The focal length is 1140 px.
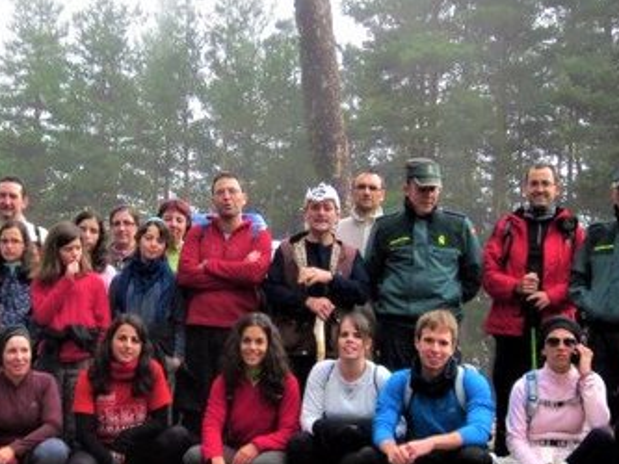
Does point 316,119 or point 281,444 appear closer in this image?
point 281,444

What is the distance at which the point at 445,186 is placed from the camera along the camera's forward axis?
3249cm

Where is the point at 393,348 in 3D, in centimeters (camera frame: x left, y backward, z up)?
(-58, -812, -82)

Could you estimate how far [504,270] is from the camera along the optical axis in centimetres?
818

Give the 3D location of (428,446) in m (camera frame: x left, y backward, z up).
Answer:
(-0.71, -6.85, -1.28)

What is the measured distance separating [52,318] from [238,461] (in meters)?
1.89

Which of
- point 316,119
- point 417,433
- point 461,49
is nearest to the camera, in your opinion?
point 417,433

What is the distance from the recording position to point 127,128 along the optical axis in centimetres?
3425

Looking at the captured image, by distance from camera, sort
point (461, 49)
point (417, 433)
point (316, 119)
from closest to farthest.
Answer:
point (417, 433)
point (316, 119)
point (461, 49)

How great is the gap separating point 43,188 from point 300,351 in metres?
26.5

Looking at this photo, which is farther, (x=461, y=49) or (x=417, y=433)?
(x=461, y=49)

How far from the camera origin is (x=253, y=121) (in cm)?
3390

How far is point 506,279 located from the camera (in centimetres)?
805

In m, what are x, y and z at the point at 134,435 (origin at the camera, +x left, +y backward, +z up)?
(1.19, -7.63, -1.39)

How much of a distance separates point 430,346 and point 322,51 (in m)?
5.22

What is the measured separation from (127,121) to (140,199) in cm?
245

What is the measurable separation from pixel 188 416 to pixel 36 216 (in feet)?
87.7

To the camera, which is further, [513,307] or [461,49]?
[461,49]

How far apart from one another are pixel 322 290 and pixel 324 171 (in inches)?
132

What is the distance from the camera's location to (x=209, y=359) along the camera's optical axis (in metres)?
8.29

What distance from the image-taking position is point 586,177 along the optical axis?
2480cm

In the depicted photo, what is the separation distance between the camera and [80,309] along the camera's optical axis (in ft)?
26.8

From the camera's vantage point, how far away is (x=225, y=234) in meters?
8.22
